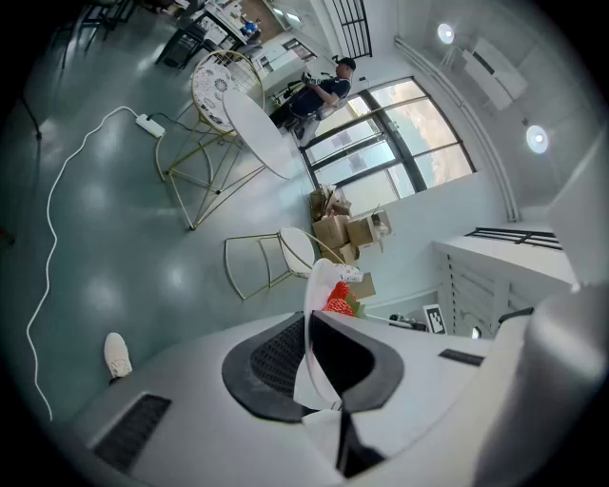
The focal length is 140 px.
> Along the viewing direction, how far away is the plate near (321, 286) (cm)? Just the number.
13.3
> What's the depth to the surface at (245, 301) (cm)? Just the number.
94.8
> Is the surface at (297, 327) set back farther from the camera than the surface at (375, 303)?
No.
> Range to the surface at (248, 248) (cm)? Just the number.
114.7
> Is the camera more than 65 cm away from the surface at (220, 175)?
Yes.
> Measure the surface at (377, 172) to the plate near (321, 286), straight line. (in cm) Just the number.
417.1
